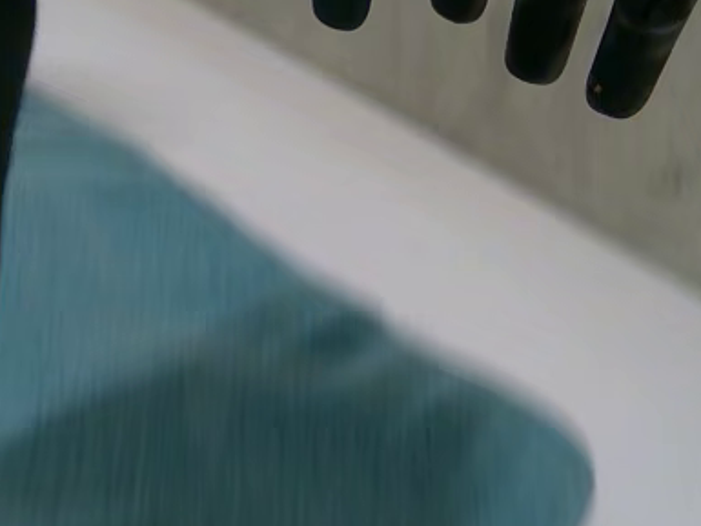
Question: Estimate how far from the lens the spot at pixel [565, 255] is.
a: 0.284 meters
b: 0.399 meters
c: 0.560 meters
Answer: c

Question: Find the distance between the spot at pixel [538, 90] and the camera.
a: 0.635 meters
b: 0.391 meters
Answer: a

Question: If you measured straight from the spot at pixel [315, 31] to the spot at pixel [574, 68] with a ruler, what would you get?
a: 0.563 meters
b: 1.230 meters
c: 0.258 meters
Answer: c

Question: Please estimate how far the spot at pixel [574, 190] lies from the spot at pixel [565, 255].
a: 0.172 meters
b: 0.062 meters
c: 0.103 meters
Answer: c

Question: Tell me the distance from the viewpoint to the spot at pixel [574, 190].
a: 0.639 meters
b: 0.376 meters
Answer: a

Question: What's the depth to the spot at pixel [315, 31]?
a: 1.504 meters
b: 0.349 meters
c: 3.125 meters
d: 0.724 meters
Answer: d

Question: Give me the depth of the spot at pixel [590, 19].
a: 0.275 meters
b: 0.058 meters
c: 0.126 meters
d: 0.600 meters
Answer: d

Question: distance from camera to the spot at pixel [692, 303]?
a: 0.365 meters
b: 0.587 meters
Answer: b

